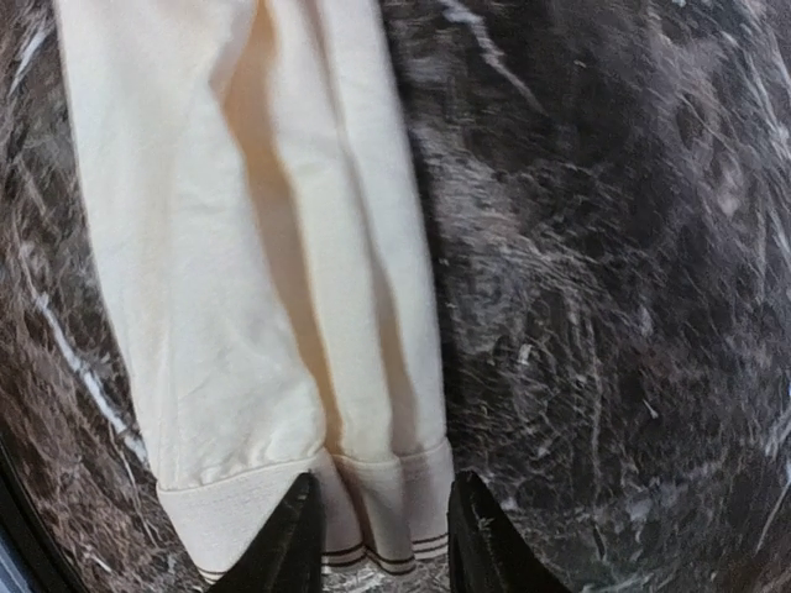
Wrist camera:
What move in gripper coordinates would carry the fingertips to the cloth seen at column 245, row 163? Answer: Left 0.034 m; up 0.075 m; forward 0.039 m
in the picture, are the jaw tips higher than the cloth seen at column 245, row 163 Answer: Nope
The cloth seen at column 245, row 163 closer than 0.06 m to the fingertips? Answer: Nope
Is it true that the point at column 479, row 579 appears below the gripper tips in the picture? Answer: Yep
